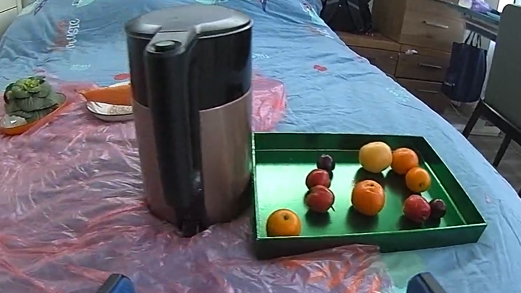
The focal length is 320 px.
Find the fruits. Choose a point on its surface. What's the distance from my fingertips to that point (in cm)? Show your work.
Where the fingertips would meet: pixel (273, 269), depth: about 12.9 cm
Fruits: pixel (367, 195), depth: about 38.7 cm
Forward = object depth - fingertip depth = 38.7 - 12.9 = 25.8 cm
Right of the fingertips: about 11.7 cm
Down from the fingertips: about -1.8 cm
Straight-line distance = sqrt(forward^2 + right^2 + down^2) = sqrt(25.8^2 + 11.7^2 + (-1.8)^2) = 28.4 cm
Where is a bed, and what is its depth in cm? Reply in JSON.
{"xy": [33, 38], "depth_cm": 98.5}
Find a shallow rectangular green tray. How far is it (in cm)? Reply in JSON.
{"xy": [364, 237], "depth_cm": 33.9}
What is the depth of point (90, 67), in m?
0.80
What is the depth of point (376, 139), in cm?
51.6
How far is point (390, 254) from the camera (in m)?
0.34
